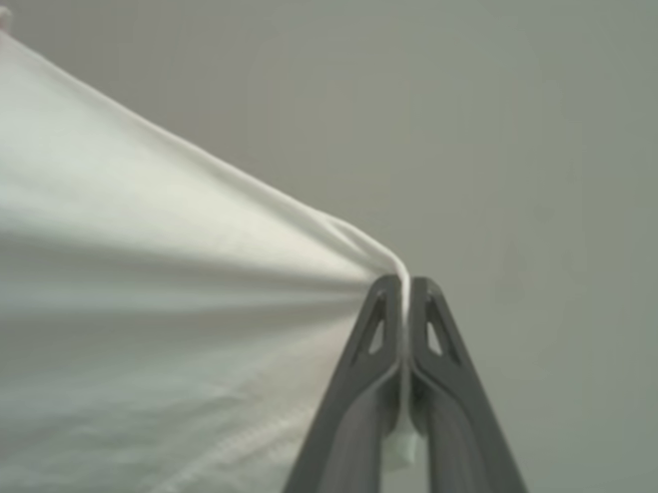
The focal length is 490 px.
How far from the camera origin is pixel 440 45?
0.29m

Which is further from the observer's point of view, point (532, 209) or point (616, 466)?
point (616, 466)

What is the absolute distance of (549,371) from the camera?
0.37 meters

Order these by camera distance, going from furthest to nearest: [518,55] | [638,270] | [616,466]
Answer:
[616,466], [638,270], [518,55]

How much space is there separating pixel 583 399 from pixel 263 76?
34.3cm

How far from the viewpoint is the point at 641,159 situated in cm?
30.0

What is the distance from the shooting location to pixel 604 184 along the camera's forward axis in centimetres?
31.1

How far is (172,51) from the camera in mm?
316

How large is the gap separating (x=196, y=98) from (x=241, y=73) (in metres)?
0.03

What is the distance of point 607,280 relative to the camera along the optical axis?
0.33 metres

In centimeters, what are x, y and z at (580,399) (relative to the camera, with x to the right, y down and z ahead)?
(20.3, 12.4, 37.1)

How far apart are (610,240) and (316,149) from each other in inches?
8.43

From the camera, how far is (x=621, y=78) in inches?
11.25

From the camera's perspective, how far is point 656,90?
0.933 feet

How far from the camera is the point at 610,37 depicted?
10.97 inches

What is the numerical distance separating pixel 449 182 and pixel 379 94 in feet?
0.24

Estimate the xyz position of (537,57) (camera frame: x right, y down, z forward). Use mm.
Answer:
(130, -118, 290)

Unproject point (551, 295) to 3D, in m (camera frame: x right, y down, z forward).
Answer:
(0.164, 0.037, 0.343)

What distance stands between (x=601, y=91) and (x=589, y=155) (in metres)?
0.04

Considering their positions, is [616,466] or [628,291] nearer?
[628,291]

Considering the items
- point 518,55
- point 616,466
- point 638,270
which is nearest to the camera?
point 518,55

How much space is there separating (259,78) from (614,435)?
39.2cm
